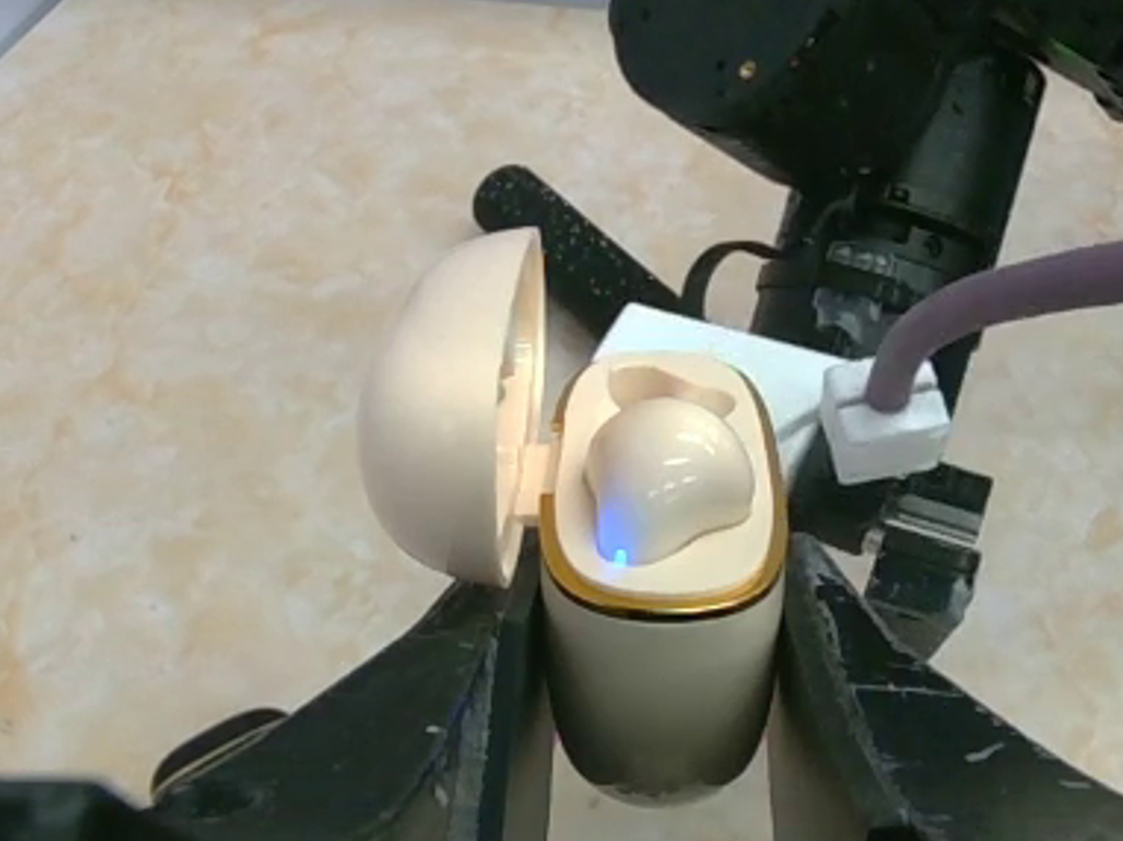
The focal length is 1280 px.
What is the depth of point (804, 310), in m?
0.306
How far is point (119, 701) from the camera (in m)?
0.466
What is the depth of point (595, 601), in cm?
10.5
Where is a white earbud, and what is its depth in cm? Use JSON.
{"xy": [665, 463], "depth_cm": 10.9}
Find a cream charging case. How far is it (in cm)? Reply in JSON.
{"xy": [665, 624], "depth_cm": 10.5}
